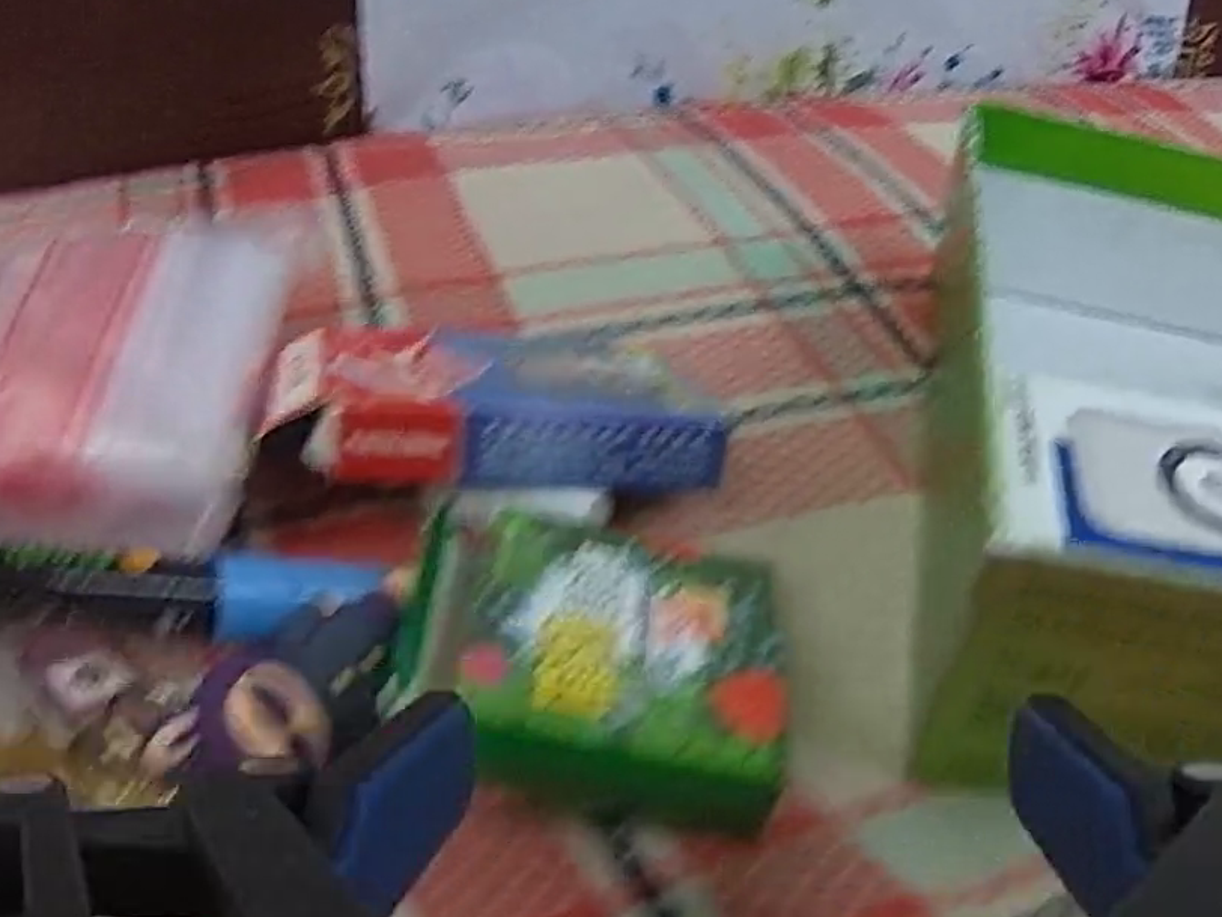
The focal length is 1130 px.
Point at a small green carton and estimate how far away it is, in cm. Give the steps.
Position in the image: (619, 673)
Edge pixels: (433, 635), (785, 712)
Size in pixels = √((785 - 433)² + (712 - 635)²) = 360 px
True size ≈ 6.5 cm
Depth = focal length · true size / size in pixels = 1130 · 6.5 / 360 = 20.4 cm
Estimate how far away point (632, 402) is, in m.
0.250
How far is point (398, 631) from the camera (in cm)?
20.4
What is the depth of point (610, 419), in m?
0.241
